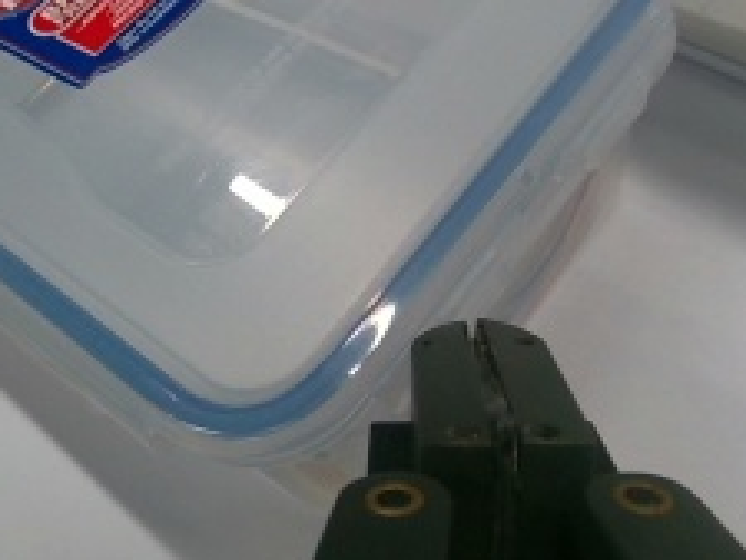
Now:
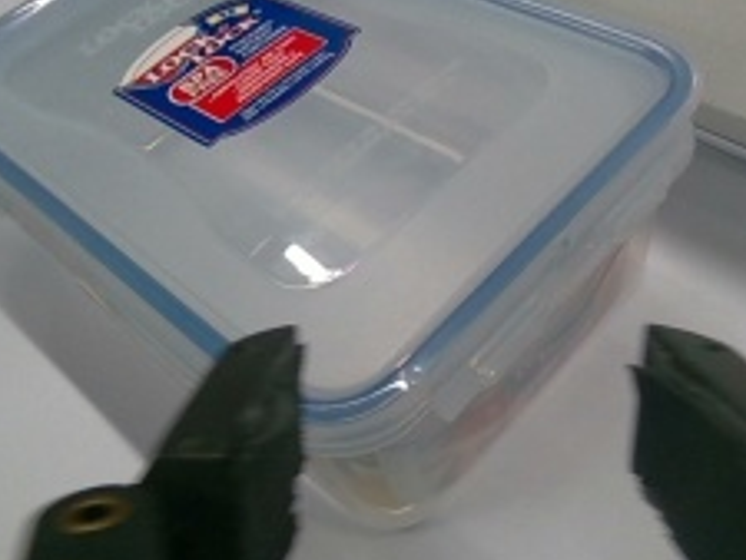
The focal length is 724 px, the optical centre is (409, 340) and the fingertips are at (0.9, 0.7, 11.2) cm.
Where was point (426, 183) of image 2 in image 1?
[354, 109]
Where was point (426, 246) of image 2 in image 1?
[358, 192]
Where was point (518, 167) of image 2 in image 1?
[466, 83]
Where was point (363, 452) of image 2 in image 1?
[307, 455]
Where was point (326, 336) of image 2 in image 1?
[244, 319]
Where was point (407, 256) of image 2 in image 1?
[337, 205]
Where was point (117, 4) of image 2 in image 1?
out of view
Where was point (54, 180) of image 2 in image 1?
out of view
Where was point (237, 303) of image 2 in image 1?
[127, 286]
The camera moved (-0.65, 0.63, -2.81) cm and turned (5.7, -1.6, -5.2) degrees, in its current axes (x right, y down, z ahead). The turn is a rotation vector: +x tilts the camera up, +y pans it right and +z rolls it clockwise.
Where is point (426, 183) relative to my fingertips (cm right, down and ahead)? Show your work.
Same point in image 1: (354, 109)
Lens distortion: small
Without the rotation = (354, 109) rotated by (-5.7, 1.6, 5.2) degrees = (393, 183)
Parallax in x = 393 - 426 = -33 px
Pixels from centre = 393 - 409 = -16 px
Depth = (focal length · move right - pixels from centre · move ahead) / parallax = (724 · (-0.65) - (-16) · (-2.81)) / (-33) = (-470.6 - 44.96) / (-33) = -515.56 / (-33) = 15.6 cm
Right of the camera = (x - centre x) · depth / focal length = (426 - 409) · 15.6 / 724 = 0.4 cm
Down from the camera = (y - centre y) · depth / focal length = (183 - 340) · 15.6 / 724 = -3.4 cm
From the fingertips = (right, down, depth) - fingertips = (0.4, -3.4, 15.6) - (0.9, 0.7, 11.2) = (-0.5, -4.1, 4.4) cm
Would closing now pinch that exact spot? no
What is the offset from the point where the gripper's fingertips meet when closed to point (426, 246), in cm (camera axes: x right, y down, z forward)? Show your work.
Same point in image 1: (358, 192)
Lens distortion: small
Without the rotation = (358, 192) rotated by (-5.7, 1.6, 5.2) degrees = (389, 263)
Parallax in x = 389 - 426 = -37 px
Pixels from centre = 389 - 409 = -20 px
Depth = (focal length · move right - pixels from centre · move ahead) / parallax = (724 · (-0.65) - (-20) · (-2.81)) / (-37) = (-470.6 - 56.2) / (-37) = -526.8 / (-37) = 14.2 cm
Right of the camera = (x - centre x) · depth / focal length = (426 - 409) · 14.2 / 724 = 0.3 cm
Down from the camera = (y - centre y) · depth / focal length = (246 - 340) · 14.2 / 724 = -1.8 cm
From the fingertips = (right, down, depth) - fingertips = (0.3, -1.8, 14.2) - (0.9, 0.7, 11.2) = (-0.6, -2.5, 3.0) cm
Would closing now pinch that exact spot? no
